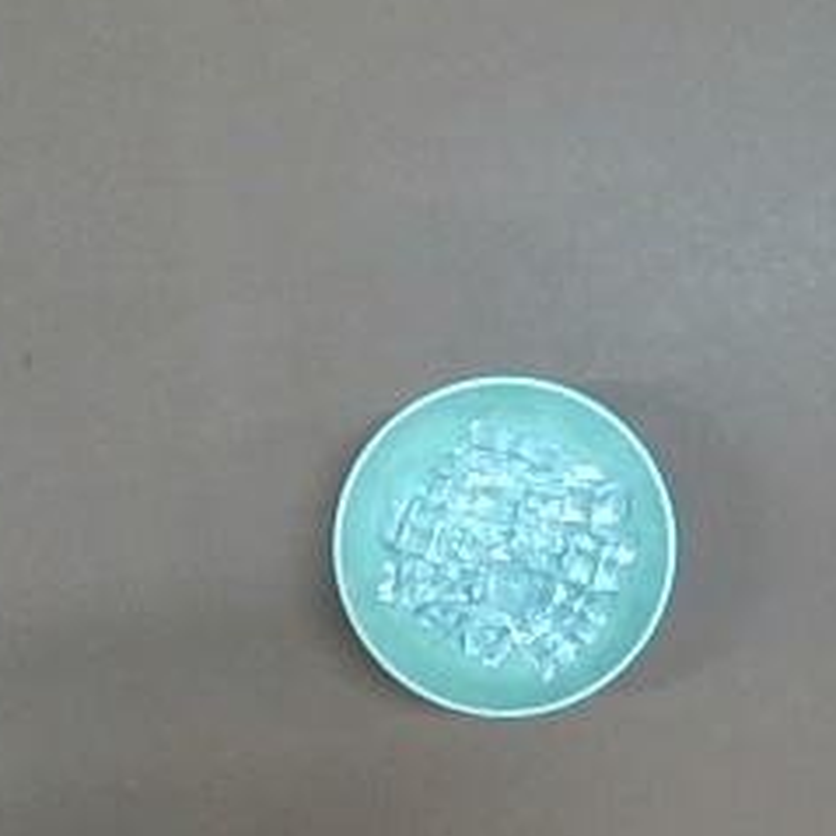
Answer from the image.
How far away from the viewer does the ice located at column 508, row 540 sit, in centimeters? Return JSON.
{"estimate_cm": 55.9}
What width must the gripper clear to close on the ice located at column 508, row 540, in centimeters? Return JSON.
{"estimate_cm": 9.5}
